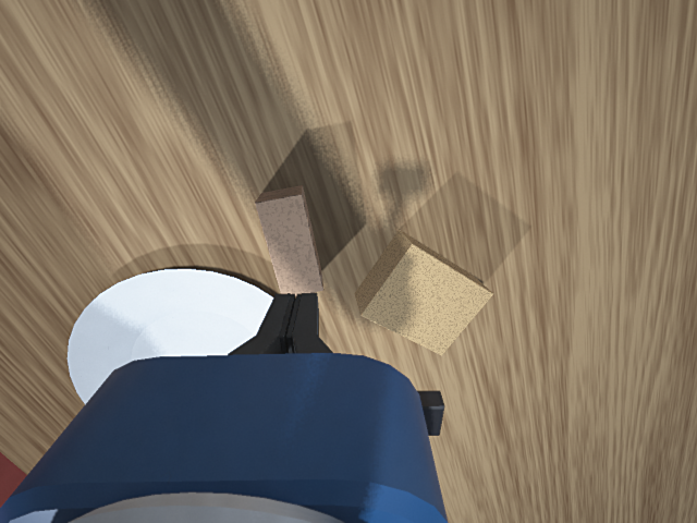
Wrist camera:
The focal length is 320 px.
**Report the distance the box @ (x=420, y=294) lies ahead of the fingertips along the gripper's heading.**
0.146 m

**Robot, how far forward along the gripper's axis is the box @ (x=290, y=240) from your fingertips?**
0.141 m

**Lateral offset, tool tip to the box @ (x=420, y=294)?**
Right: 0.093 m

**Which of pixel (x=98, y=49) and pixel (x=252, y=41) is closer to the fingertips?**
Pixel (x=252, y=41)

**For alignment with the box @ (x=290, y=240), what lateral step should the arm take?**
Left: 0.029 m

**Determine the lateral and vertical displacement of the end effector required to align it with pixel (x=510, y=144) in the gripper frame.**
Right: 0.181 m, up: 0.032 m

